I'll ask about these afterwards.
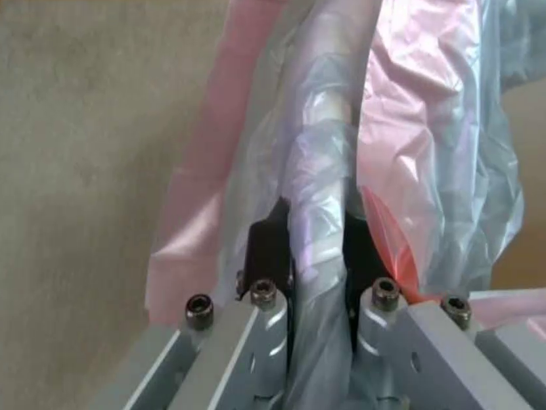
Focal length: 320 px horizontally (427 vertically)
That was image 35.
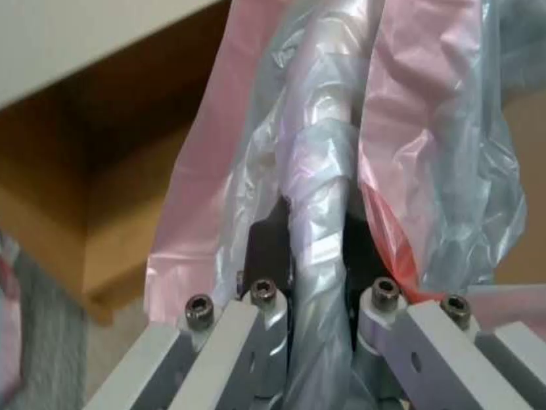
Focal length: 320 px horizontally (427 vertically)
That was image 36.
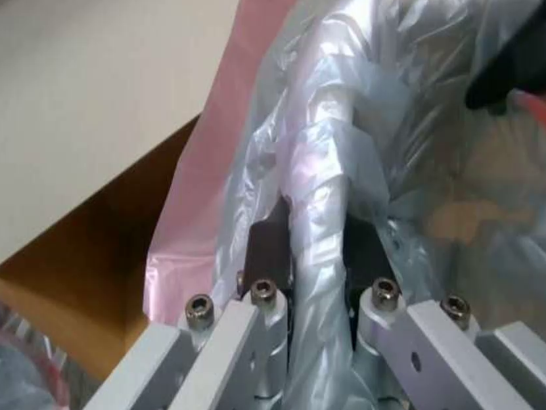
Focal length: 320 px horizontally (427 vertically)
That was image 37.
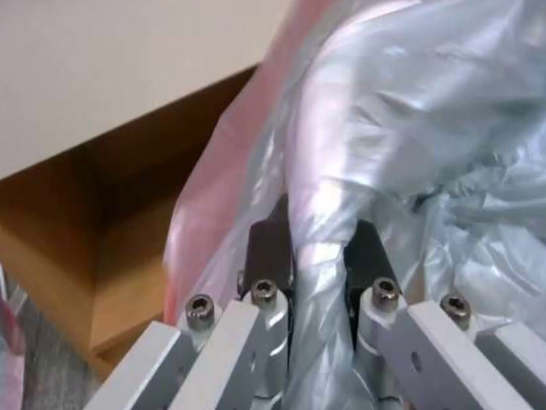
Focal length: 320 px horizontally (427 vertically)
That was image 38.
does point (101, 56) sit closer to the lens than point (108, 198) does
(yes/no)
Yes
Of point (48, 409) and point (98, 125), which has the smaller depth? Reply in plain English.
Out of point (48, 409) and point (98, 125), closest to the camera is point (98, 125).
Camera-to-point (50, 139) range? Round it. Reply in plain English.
The camera is separated from point (50, 139) by 29 cm.
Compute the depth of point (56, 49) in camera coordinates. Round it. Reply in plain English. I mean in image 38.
From where the picture was taken, point (56, 49) is about 26 cm away.
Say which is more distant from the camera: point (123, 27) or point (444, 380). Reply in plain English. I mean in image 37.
Given point (123, 27) and point (444, 380), the farther one from the lens is point (123, 27).
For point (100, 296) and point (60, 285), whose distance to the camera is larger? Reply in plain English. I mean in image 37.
Of point (100, 296) and point (60, 285), the one farther from the camera is point (100, 296).
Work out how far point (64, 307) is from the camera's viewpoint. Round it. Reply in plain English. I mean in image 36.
Point (64, 307) lies at roughly 52 cm from the camera.
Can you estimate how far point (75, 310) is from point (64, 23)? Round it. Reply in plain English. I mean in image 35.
Straight-line distance, point (64, 23) to point (75, 310): 25 cm.
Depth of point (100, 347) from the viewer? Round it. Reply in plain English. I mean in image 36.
Measured from the camera, point (100, 347) is 47 cm away.
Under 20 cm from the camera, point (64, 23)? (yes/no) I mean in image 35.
No
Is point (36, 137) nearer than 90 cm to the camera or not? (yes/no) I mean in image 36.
Yes
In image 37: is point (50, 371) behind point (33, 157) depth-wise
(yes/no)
Yes
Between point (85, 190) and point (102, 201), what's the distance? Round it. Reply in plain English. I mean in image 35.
From point (85, 190) to point (102, 201) it is 2 cm.
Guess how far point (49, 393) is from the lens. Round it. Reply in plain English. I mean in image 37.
Looking through the camera, point (49, 393) is about 50 cm away.
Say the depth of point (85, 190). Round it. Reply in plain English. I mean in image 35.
The camera sees point (85, 190) at a depth of 34 cm.
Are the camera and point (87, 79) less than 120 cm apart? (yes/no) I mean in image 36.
Yes
